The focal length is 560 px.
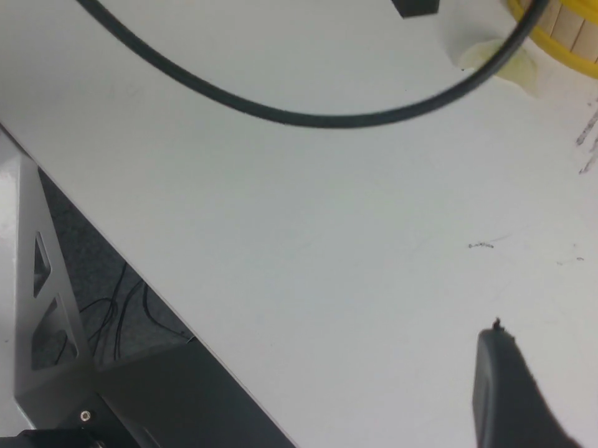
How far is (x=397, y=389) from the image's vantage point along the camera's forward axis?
0.374m

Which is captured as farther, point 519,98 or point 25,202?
point 25,202

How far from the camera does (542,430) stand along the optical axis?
7.5 cm

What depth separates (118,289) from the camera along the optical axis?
148.6 centimetres

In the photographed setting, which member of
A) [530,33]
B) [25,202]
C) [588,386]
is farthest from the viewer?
[25,202]

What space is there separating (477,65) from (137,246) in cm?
29.9

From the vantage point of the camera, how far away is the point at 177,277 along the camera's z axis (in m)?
0.437

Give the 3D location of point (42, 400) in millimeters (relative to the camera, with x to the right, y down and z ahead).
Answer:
(-258, 179, 585)

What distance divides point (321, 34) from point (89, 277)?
120.3 centimetres

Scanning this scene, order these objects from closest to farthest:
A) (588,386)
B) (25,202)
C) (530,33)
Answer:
1. (588,386)
2. (530,33)
3. (25,202)

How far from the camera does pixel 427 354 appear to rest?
37.6 centimetres

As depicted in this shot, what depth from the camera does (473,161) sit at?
0.408 m

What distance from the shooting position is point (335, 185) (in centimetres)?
42.9

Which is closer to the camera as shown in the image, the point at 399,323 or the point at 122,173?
the point at 399,323

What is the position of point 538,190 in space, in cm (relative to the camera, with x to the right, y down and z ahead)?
(16.8, -2.3, 39.0)

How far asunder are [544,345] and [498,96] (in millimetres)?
185

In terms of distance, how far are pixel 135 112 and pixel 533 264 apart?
34.3 centimetres

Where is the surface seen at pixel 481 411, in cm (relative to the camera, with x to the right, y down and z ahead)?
(2.8, 2.9, 8.5)

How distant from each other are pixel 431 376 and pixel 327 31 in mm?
287

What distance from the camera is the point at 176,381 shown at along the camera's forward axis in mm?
656

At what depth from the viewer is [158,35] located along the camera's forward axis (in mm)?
511

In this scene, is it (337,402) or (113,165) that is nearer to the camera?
(337,402)

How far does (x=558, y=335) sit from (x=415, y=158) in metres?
0.158
